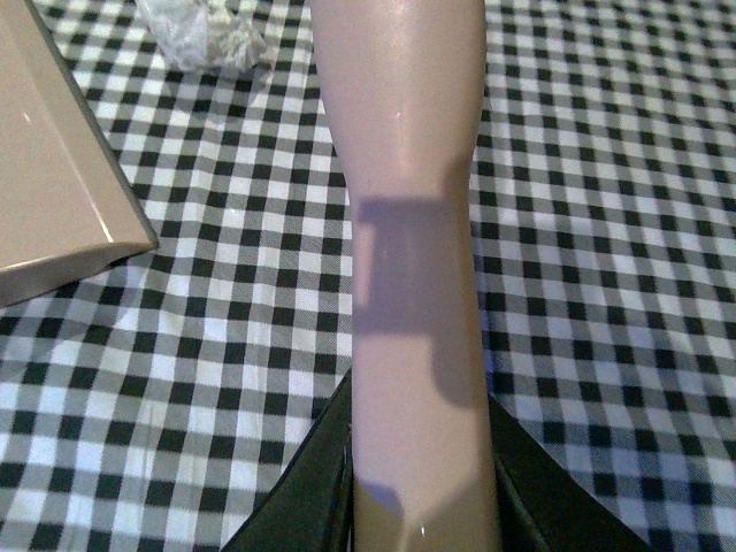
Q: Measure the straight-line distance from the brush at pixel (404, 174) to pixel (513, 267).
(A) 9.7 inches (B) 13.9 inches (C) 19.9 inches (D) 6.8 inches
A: D
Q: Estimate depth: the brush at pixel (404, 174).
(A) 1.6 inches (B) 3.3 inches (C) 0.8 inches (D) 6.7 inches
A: B
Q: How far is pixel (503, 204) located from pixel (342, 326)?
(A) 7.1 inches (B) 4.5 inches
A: B
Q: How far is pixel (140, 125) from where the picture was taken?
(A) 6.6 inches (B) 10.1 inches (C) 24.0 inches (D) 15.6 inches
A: B
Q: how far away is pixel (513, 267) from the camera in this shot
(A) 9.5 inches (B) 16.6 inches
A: A
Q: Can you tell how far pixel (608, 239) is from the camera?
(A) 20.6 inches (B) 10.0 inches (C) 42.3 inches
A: B
